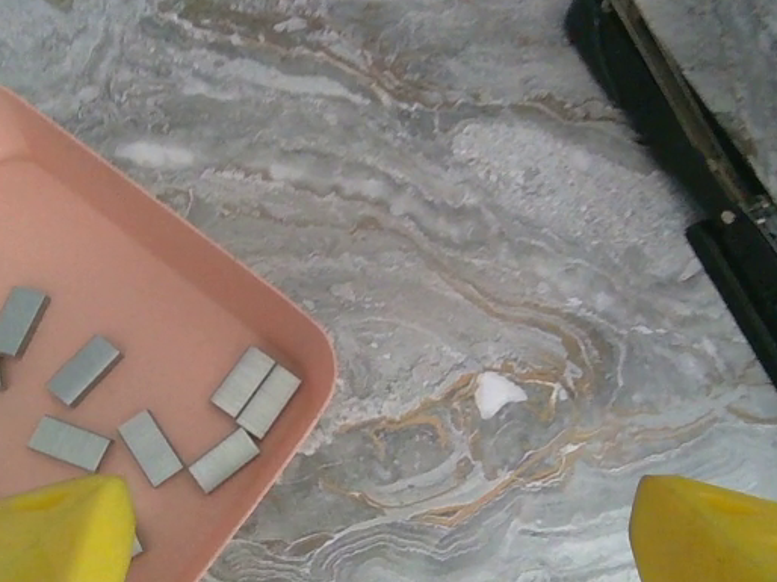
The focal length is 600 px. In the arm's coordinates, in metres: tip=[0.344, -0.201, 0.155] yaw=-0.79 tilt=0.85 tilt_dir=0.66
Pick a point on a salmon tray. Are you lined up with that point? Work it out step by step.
Salmon tray: at (64, 225)
Where the gripper would land, going straight down: (330, 523)
Offset right in the picture ~ -0.113 m
Offset up in the picture ~ 0.112 m
Picture right, in the arm's axes = (cos(yaw), sin(yaw)) = (cos(-0.79), sin(-0.79)) = (0.704, -0.710)
Picture up, in the arm's axes = (-sin(yaw), cos(yaw)) = (0.710, 0.704)
Move = offset right * picture right + offset up * picture up = -0.113 * (0.704, -0.710) + 0.112 * (0.710, 0.704) = (0.000, 0.159) m
New position = tip + move = (0.344, -0.201) + (0.000, 0.159) = (0.344, -0.042) m
Length of the move = sqrt(0.000**2 + 0.159**2) = 0.159 m
Lined up (within 0.02 m)? 0.159 >= 0.02, so no
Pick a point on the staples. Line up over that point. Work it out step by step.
Staples: at (82, 371)
Where the gripper would land, going straight down: (330, 523)
Offset right in the picture ~ -0.094 m
Offset up in the picture ~ 0.052 m
Picture right, in the arm's axes = (cos(yaw), sin(yaw)) = (cos(-0.79), sin(-0.79)) = (0.704, -0.710)
Picture up, in the arm's axes = (-sin(yaw), cos(yaw)) = (0.710, 0.704)
Move = offset right * picture right + offset up * picture up = -0.094 * (0.704, -0.710) + 0.052 * (0.710, 0.704) = (-0.029, 0.103) m
New position = tip + move = (0.344, -0.201) + (-0.029, 0.103) = (0.315, -0.098) m
Length of the move = sqrt((-0.029)**2 + 0.103**2) = 0.107 m
Lined up before moving (within 0.02 m)? 0.107 >= 0.02, so no
